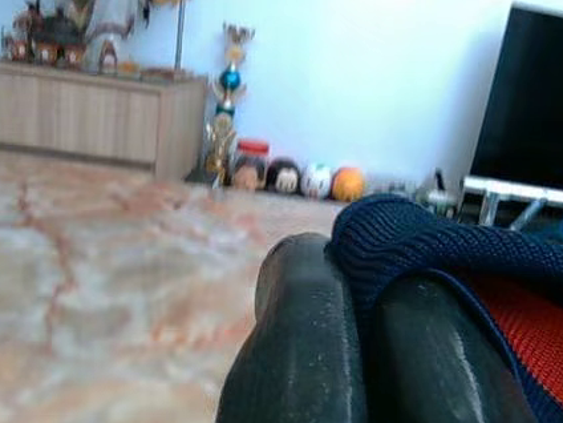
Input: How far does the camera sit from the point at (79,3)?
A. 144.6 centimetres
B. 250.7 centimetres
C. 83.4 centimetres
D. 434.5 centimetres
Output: A
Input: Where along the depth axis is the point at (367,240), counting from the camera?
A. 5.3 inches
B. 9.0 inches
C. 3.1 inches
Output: C
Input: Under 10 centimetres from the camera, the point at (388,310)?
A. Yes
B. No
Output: A
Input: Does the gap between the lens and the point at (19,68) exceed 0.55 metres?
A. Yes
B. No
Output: A
